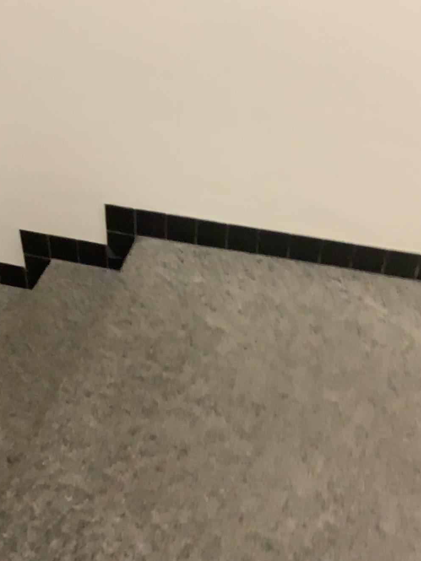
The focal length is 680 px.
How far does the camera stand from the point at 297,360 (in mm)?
1786

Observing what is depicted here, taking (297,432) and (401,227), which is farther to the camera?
(401,227)

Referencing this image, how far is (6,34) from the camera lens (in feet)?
6.10

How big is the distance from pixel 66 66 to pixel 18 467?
3.50 ft

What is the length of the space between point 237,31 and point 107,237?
0.80 metres

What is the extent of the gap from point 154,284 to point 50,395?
446 millimetres

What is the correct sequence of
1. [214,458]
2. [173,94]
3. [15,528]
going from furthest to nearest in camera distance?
[173,94], [214,458], [15,528]

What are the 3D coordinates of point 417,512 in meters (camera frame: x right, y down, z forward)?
(0.45, 0.50, 1.43)

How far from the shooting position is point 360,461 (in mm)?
1537

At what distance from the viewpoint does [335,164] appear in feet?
6.20

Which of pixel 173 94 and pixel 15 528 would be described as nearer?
pixel 15 528

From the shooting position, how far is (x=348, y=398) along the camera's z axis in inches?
66.5

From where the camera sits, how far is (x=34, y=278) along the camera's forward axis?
7.68 ft

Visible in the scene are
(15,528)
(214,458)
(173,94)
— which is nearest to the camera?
(15,528)

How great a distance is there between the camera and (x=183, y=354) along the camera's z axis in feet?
5.87

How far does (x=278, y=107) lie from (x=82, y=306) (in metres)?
0.87

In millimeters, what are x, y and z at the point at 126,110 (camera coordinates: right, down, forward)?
(-236, -478, 1921)

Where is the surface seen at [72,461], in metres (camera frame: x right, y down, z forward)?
(-0.31, 0.41, 1.52)

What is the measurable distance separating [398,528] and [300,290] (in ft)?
2.60

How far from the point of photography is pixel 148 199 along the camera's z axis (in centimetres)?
209

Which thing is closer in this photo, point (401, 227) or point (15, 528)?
point (15, 528)

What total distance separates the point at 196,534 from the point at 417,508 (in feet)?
1.59

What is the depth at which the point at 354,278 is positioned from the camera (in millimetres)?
2060
